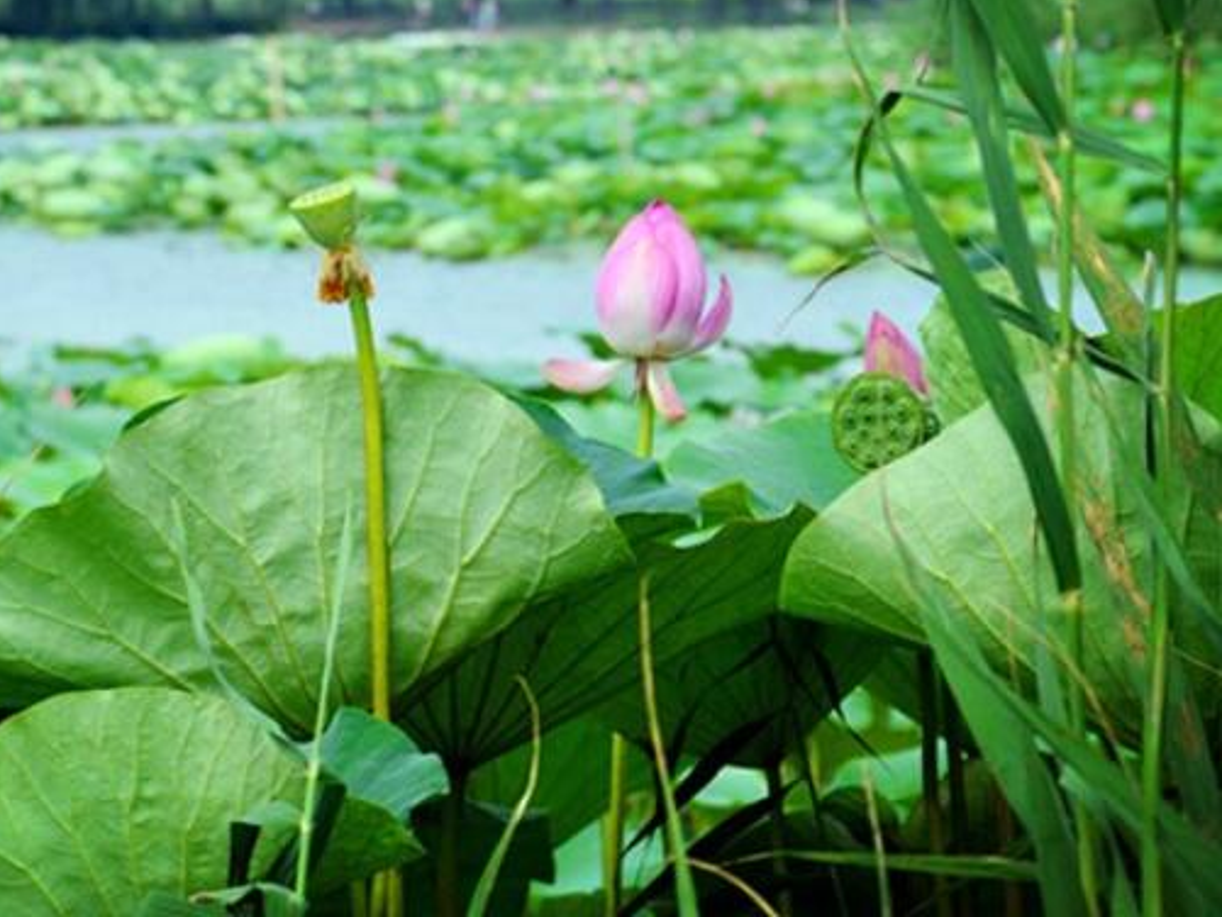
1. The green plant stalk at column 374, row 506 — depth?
About 253 cm.
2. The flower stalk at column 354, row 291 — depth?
About 244 cm.
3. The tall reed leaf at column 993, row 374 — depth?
About 214 cm.
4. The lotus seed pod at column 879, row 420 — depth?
About 269 cm.
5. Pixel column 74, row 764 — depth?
About 241 cm.
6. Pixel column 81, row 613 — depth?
About 262 cm.
